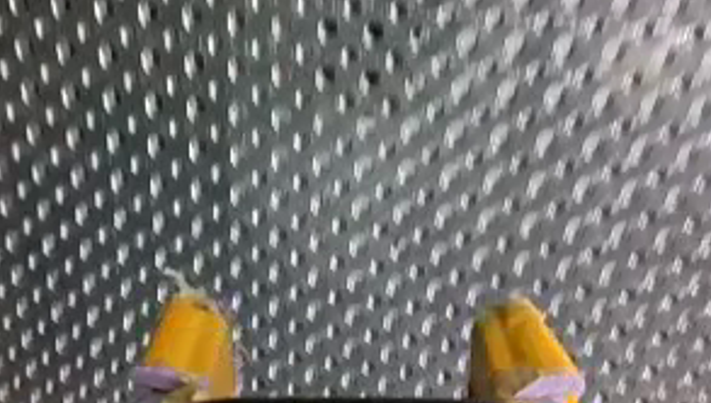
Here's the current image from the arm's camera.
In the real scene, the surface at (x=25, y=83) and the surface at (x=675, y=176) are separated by 30.1 cm, point to point.
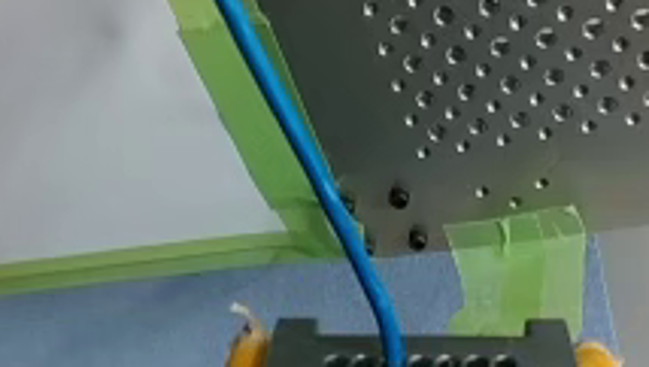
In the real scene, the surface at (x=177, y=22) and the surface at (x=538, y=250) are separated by 21.3 cm, point to point.
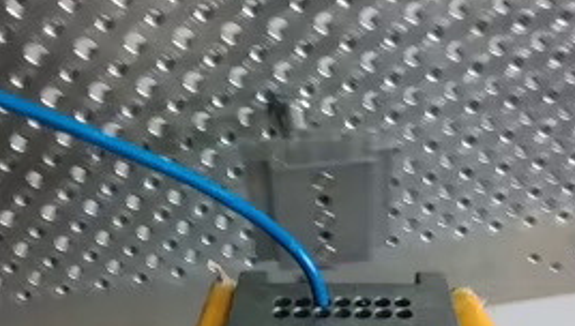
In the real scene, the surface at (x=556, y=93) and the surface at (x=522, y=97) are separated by 1.8 cm, point to point.
